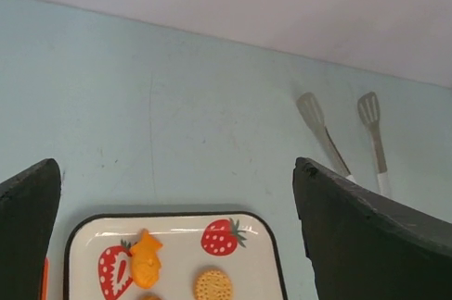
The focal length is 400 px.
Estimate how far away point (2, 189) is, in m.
0.11
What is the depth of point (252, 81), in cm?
65.8
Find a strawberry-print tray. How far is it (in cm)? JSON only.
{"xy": [209, 241], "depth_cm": 50.1}
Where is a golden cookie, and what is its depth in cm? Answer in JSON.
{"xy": [212, 282], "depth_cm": 47.0}
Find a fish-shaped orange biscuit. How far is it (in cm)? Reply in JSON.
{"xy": [147, 264], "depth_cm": 44.5}
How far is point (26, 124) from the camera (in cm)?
49.3
